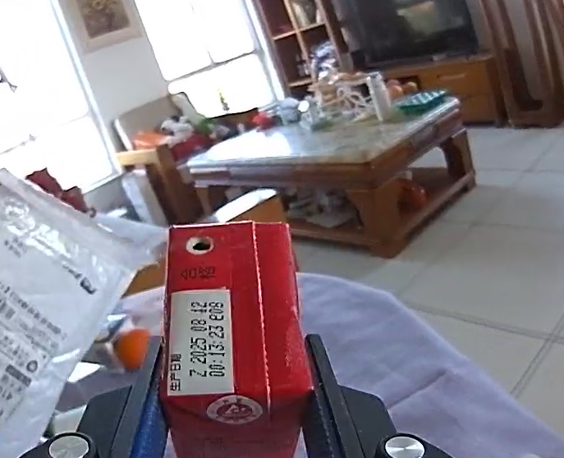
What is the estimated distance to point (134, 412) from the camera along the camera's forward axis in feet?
0.297

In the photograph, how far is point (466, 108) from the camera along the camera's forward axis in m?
3.212

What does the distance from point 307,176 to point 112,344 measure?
1.766 m

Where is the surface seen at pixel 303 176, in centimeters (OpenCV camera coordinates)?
(9.3, -22.8, 218.6)

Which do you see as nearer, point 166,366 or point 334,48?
point 166,366

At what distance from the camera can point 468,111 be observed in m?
3.216

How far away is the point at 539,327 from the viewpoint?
1.339 meters

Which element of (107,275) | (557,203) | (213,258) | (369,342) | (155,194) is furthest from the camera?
(155,194)

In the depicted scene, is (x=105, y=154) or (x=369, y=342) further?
(x=105, y=154)

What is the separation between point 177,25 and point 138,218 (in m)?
1.702

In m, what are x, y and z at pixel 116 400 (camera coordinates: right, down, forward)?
(-0.033, 0.035, 0.095)

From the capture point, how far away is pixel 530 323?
1365 millimetres

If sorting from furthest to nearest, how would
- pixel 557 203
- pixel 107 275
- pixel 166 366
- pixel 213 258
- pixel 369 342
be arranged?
pixel 557 203
pixel 369 342
pixel 107 275
pixel 213 258
pixel 166 366

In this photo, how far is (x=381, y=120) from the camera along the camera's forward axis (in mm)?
2275

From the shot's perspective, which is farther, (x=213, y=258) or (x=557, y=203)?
(x=557, y=203)

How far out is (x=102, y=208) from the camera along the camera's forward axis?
11.663 feet

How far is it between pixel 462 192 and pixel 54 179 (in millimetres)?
2196

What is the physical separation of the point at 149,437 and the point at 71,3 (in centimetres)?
399.7

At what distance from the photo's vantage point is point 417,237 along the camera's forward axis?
7.006 feet

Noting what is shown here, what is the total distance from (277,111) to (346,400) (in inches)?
119.12

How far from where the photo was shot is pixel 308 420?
4.05 inches

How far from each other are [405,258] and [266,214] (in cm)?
85.5

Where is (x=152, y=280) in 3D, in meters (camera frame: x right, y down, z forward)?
(-0.308, 0.123, 1.179)
